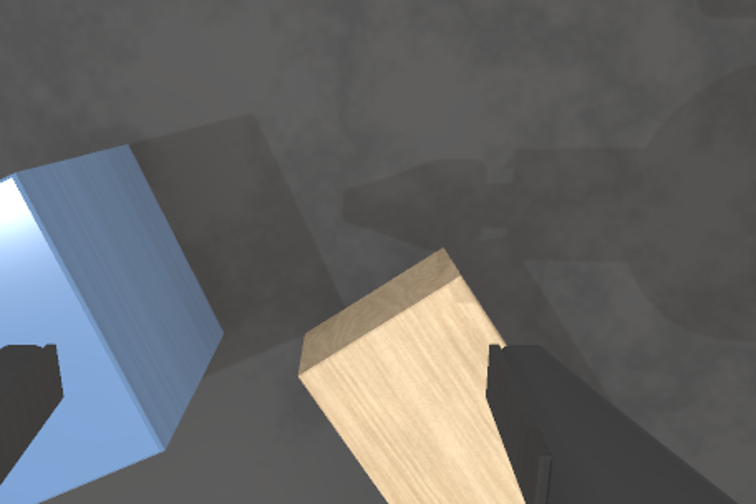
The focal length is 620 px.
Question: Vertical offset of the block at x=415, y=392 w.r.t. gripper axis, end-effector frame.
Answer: About 1.4 inches down.

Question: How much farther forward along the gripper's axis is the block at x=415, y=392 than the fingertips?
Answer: About 1.9 inches along the axis.

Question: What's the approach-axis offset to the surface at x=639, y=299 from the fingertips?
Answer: Close to 3.0 inches.

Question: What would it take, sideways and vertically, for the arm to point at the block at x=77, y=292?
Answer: Approximately 1.5 inches to the left and 0.1 inches up.

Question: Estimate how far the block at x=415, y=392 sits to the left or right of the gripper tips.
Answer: Estimate: 1.1 inches to the right.

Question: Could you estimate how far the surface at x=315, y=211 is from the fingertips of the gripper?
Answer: About 3.1 inches from the surface at x=315, y=211.

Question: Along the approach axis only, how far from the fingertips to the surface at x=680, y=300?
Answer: Still 3.0 inches.

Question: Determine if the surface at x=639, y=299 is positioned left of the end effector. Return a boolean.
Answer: false

